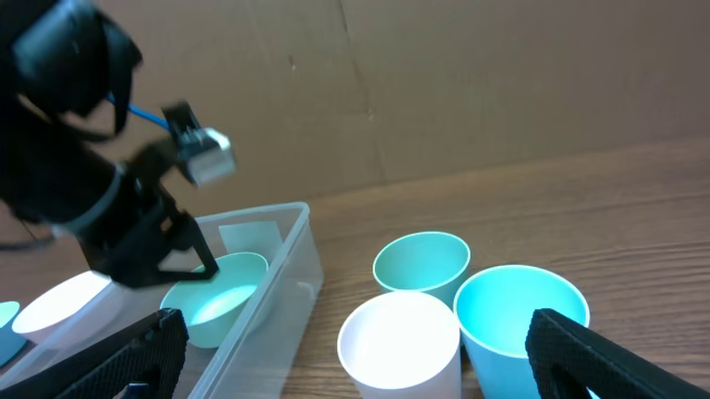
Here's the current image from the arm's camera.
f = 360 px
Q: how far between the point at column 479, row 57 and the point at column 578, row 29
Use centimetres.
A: Somewhere around 13.0cm.
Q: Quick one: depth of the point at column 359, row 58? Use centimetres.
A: Somewhere near 55.5cm.
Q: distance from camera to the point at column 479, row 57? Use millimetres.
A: 524mm from the camera.
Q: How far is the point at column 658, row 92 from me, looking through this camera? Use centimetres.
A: 50.3cm.
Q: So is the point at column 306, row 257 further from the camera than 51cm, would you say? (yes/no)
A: No
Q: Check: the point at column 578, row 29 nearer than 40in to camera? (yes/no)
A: Yes
